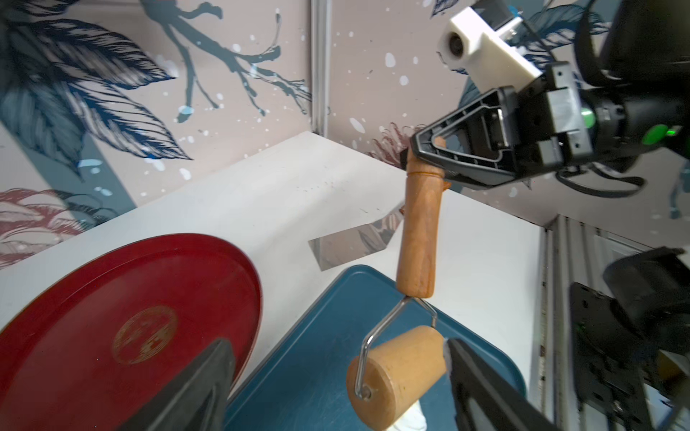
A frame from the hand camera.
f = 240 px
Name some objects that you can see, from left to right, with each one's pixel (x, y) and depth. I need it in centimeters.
red round tray: [91, 350], 30.1 cm
blue tray: [301, 386], 28.7 cm

